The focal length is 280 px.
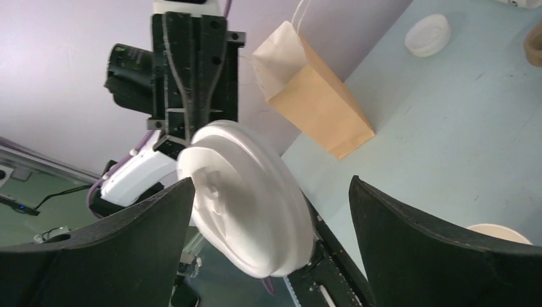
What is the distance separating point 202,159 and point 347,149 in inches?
22.02

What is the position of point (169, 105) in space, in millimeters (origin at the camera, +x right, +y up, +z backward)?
(-85, 40, -225)

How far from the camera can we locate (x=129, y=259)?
0.270 ft

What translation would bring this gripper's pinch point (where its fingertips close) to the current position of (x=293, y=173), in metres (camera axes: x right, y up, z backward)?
(0.060, -0.041, -0.645)

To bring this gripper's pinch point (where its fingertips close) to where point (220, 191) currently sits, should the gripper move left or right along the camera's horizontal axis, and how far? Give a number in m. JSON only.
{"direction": "left", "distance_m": 0.027}

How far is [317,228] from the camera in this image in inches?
25.82

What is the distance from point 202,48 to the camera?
21.3 centimetres

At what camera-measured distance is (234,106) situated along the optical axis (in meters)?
0.247

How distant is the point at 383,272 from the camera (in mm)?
104

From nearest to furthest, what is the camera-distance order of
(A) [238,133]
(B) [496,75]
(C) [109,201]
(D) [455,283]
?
(D) [455,283] → (A) [238,133] → (C) [109,201] → (B) [496,75]

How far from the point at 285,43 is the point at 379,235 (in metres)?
0.624

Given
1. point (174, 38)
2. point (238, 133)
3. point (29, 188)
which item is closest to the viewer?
point (238, 133)

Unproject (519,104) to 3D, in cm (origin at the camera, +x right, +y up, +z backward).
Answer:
(42.2, 8.4, -46.6)

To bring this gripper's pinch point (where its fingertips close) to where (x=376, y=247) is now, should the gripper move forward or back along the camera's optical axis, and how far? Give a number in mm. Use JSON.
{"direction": "back", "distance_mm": 40}

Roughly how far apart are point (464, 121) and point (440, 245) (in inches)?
21.97

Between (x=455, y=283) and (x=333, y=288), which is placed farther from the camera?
(x=333, y=288)

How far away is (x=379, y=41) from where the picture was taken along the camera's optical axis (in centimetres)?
78.3

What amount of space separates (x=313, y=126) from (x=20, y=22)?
24.39 inches

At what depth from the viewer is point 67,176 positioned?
704mm

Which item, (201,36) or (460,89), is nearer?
(201,36)

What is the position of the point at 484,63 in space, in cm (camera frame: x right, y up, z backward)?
(41.9, 17.8, -54.0)

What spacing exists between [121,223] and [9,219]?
75.6 centimetres

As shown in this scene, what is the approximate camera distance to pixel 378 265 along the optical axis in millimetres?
108

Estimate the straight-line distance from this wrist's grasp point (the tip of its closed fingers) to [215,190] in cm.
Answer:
3.0

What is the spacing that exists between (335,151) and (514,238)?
1.277ft

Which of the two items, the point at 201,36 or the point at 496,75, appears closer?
the point at 201,36

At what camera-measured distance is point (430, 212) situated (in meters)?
0.493
